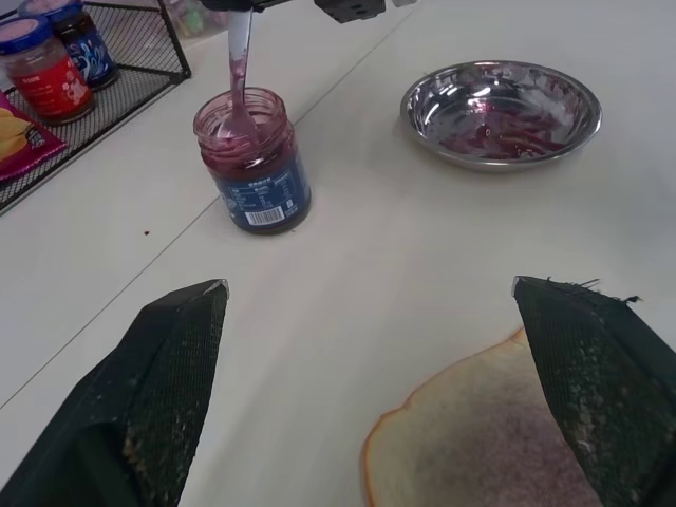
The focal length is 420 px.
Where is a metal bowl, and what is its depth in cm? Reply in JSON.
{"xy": [501, 109], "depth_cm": 33.0}
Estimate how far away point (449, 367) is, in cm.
19.8
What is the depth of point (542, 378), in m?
0.087
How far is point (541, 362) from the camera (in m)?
0.088
